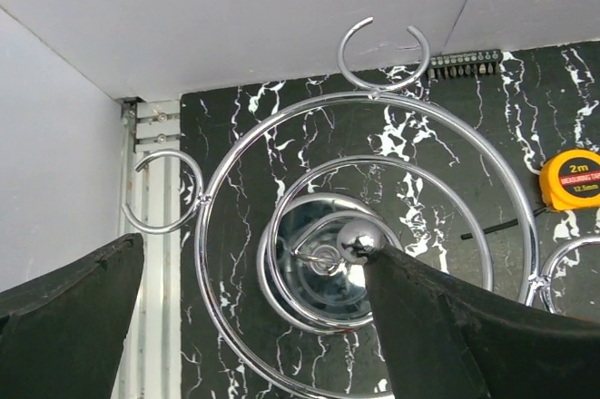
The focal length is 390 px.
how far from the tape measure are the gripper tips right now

Approx. 37.6cm

